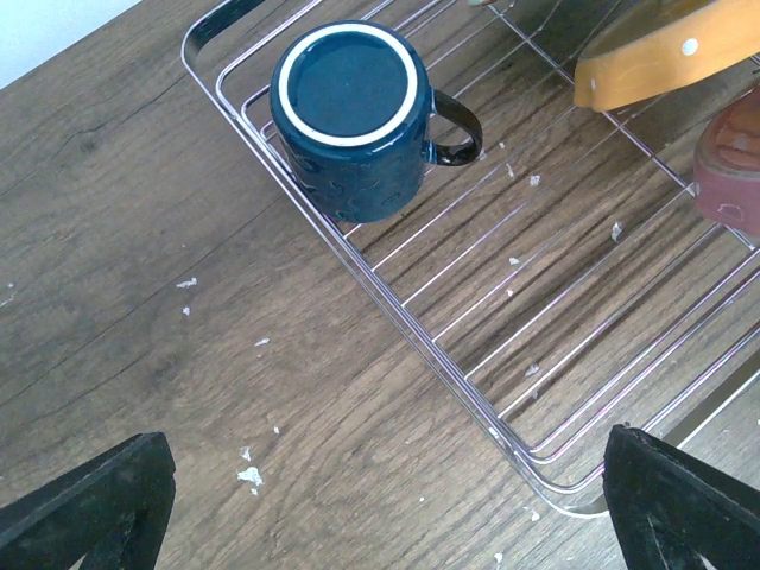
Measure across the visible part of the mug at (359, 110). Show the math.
Physical size ≈ 10.8 cm
Edge pixels: (307, 33), (415, 194)
Size in the image = √((415 - 307)² + (194 - 33)²) = 194 px
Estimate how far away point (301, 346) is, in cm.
31.8
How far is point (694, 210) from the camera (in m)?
0.325
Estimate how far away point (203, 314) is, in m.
0.326
